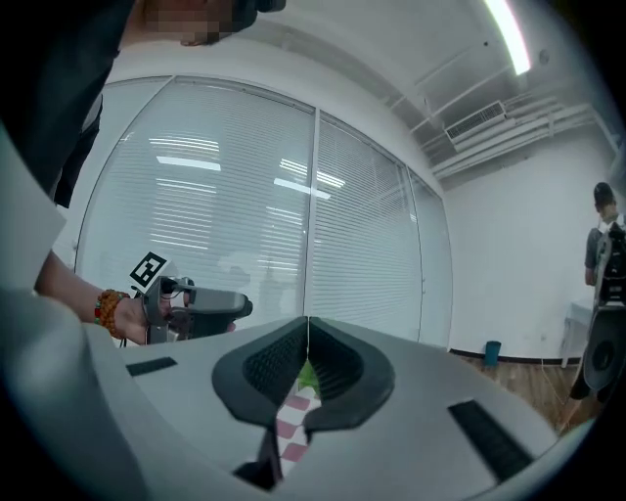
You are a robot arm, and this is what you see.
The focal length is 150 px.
The distance from the camera to the spot at pixel x=271, y=292 is 0.564 metres.
From the viewpoint of this photo, the spot at pixel x=333, y=261 is 0.716 metres away.
The picture puts the spot at pixel x=339, y=298 at a depth of 0.702 metres.
Seen from the camera, the spot at pixel x=178, y=203 lies at a depth of 0.440 metres.
Measured point to point, the spot at pixel x=178, y=203 and the spot at pixel x=333, y=261 are 0.717 metres apart.
